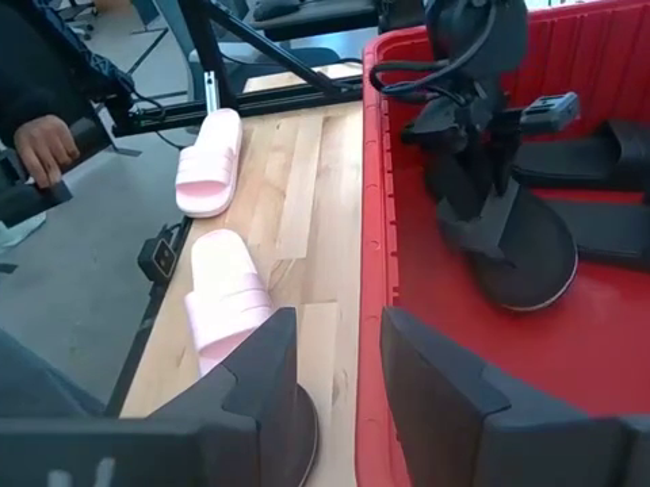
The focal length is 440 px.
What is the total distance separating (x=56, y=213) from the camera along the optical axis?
230.4 centimetres

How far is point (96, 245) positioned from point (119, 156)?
819 mm

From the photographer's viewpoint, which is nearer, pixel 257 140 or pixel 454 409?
pixel 454 409

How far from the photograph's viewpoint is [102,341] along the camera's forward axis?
1.608m

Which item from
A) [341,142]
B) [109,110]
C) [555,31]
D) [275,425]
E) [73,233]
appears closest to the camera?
[275,425]

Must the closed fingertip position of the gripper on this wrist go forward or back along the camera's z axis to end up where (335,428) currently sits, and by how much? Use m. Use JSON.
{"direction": "forward", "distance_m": 0.314}

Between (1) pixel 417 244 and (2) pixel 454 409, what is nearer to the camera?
(2) pixel 454 409

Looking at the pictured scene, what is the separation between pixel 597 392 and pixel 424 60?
413mm

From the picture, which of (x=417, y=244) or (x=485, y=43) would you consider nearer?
(x=485, y=43)

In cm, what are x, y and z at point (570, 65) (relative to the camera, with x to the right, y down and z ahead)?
(30.5, -22.1, 56.0)

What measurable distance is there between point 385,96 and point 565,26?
245 millimetres

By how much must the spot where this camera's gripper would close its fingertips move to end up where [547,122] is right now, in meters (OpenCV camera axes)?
(0.192, -0.127, 0.289)

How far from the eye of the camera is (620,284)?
0.478 metres

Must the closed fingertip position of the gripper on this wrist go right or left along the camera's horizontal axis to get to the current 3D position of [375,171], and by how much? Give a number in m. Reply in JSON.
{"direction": "right", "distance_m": 0.037}

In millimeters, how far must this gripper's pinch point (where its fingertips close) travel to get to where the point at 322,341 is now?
394

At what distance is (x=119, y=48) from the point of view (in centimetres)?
419.6

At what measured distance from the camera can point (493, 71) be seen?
0.381 m

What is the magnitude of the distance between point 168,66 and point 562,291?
3790mm

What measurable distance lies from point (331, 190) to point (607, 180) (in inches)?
14.28

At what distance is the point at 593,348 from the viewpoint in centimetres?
43.5

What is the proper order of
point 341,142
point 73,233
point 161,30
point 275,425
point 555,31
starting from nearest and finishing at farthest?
1. point 275,425
2. point 555,31
3. point 341,142
4. point 73,233
5. point 161,30

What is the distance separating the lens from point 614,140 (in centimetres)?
56.4

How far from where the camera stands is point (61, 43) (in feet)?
2.539

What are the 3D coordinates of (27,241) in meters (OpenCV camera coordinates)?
(-1.524, -0.010, 2.161)

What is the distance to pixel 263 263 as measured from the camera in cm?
59.7

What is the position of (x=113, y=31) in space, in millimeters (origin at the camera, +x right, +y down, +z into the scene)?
(-2315, -2312, 4666)

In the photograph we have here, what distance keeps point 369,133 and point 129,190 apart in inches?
86.72
